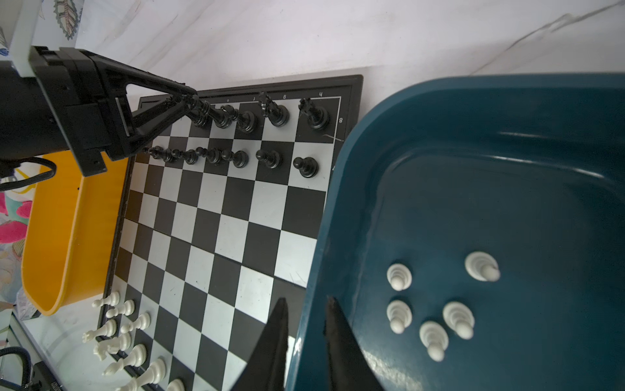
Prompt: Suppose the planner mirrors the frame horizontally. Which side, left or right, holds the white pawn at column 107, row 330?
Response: right

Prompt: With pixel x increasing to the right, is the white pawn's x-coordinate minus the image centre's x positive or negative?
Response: negative

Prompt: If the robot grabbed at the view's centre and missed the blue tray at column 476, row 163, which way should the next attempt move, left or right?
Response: right

